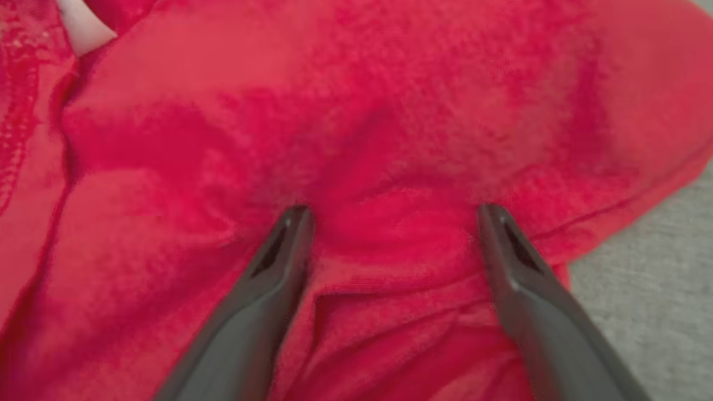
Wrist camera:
Relative to the camera, the spot at column 698, row 347 sits at a depth of 81 millimeters.
From where the picture was taken, the spot at column 664, row 238 is about 92 millimeters away.
A string stretched from the spot at column 686, row 294 to the spot at column 654, row 366 would measure 18 millimeters.
The spot at column 686, row 294 has a depth from the camera of 86 millimeters.
The camera sees the spot at column 624, row 323 at a depth of 86 millimeters.
